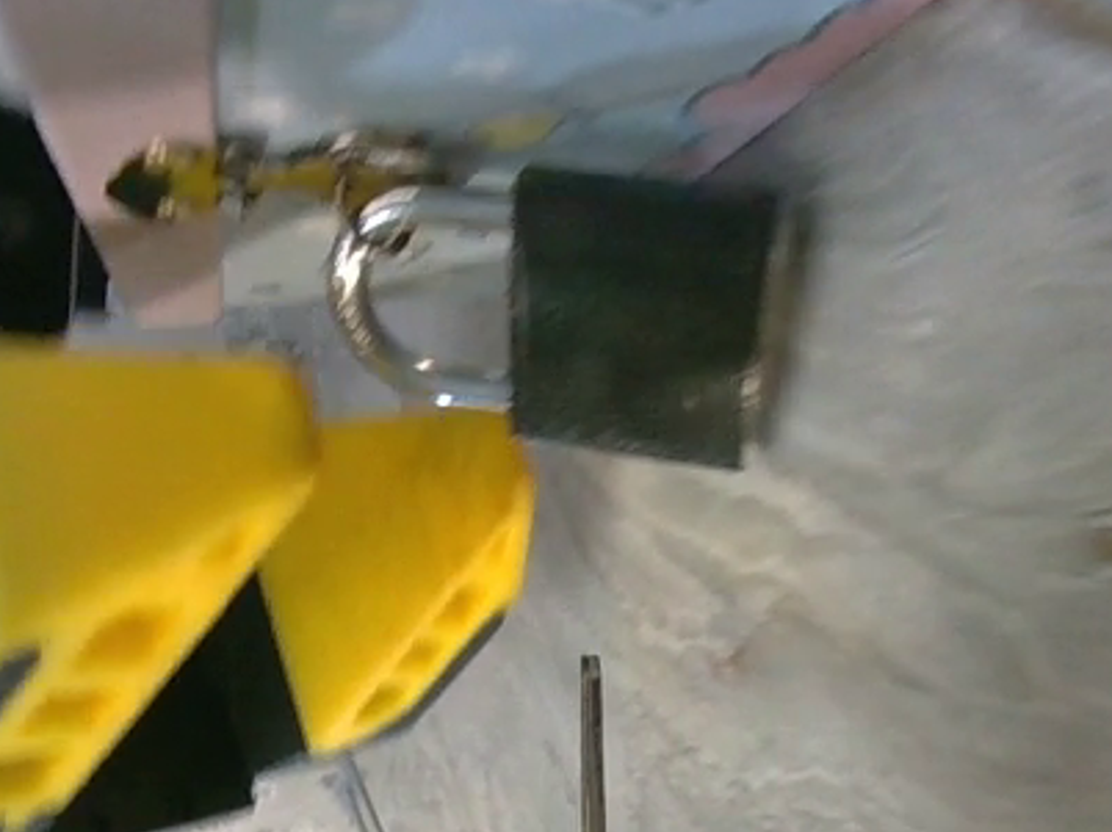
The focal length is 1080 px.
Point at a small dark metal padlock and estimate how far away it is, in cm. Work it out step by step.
Position in the image: (643, 277)
Opposite edges: (532, 438), (569, 172)
Apparent size = sqrt((569 - 532)^2 + (438 - 172)^2) = 269 px
Actual size ≈ 3.0 cm
Depth = focal length * actual size / apparent size = 1080 * 3.0 / 269 = 12.0 cm
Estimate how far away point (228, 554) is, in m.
0.121
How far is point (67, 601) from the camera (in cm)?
10.7
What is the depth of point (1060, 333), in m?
0.082
